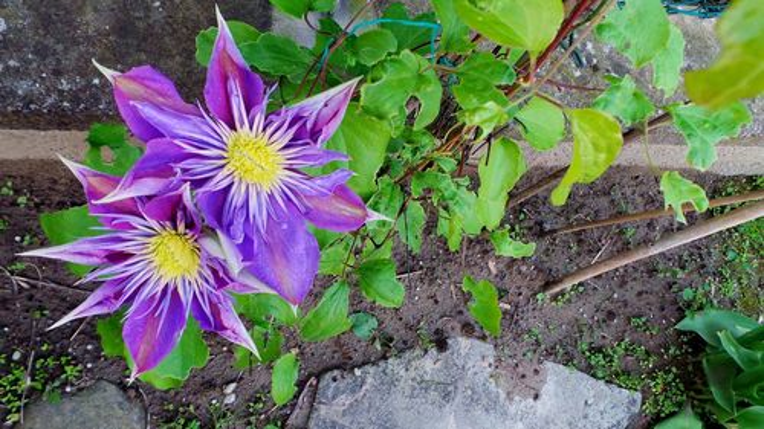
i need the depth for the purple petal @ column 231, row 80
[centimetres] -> 56 cm, roughly.
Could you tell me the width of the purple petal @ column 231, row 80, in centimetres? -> About 3 cm.
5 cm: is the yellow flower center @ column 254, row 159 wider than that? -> nope
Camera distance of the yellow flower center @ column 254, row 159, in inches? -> I'd estimate 22 in.
